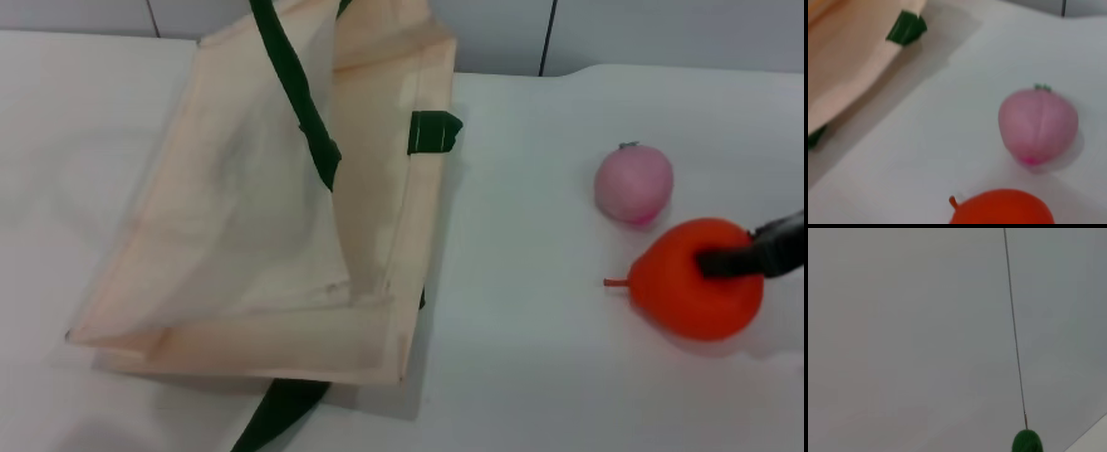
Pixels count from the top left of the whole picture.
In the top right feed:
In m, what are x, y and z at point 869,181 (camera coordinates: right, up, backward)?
(-0.089, -0.068, -0.279)

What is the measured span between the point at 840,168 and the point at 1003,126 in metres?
0.176

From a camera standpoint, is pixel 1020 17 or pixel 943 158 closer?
pixel 943 158

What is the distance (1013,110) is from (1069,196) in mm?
82

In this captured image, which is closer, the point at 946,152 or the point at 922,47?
the point at 946,152

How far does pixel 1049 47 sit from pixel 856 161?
0.241 meters

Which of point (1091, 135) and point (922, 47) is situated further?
point (922, 47)

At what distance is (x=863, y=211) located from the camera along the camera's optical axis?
0.264 metres

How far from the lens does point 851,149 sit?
0.304 metres

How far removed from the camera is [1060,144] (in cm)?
22.5

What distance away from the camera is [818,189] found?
28.7cm

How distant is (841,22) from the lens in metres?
0.380

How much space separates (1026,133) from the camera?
0.225 metres

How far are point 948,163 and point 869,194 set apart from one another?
0.267 ft

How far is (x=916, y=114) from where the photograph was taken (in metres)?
0.308

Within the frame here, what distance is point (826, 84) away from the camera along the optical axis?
33.7 cm

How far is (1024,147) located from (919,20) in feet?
0.612

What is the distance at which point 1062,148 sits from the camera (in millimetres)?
228

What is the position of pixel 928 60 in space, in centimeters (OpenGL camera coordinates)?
(-3.9, 6.4, -34.6)

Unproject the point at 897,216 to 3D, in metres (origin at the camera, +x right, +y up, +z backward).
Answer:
(-0.057, -0.093, -0.254)

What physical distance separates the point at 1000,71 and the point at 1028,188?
0.432 ft
